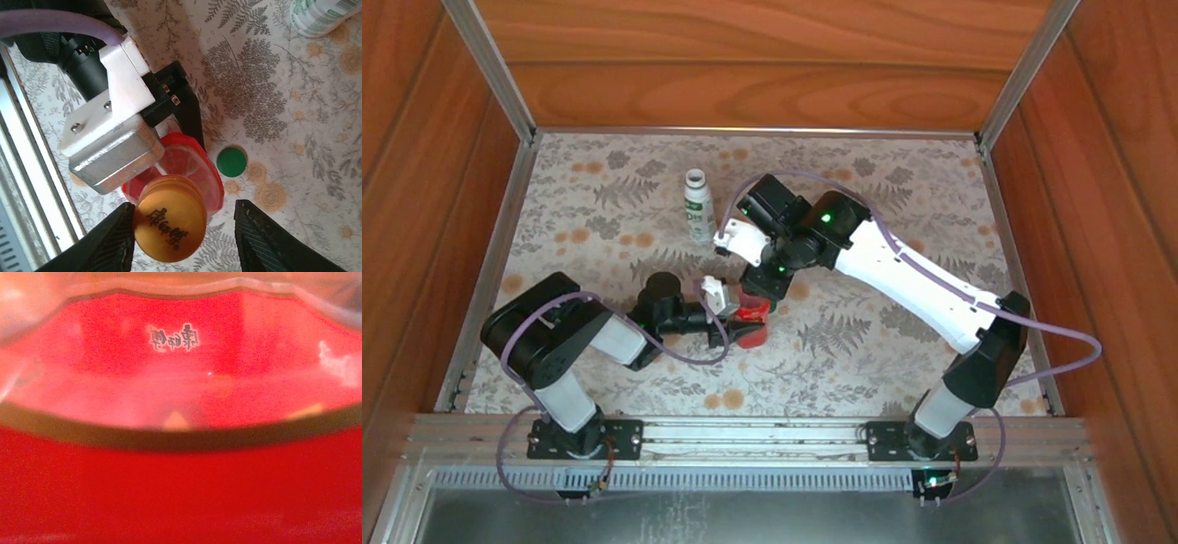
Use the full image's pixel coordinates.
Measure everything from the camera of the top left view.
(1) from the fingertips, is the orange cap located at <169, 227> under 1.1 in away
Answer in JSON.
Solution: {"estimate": true}
